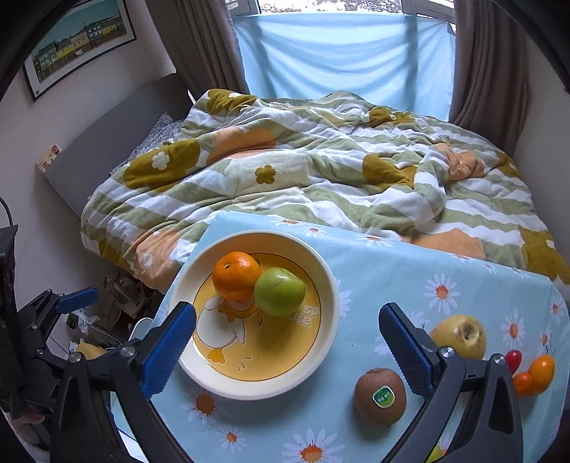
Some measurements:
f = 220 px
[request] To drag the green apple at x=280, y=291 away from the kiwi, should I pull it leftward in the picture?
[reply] yes
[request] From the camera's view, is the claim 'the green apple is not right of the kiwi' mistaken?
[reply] no
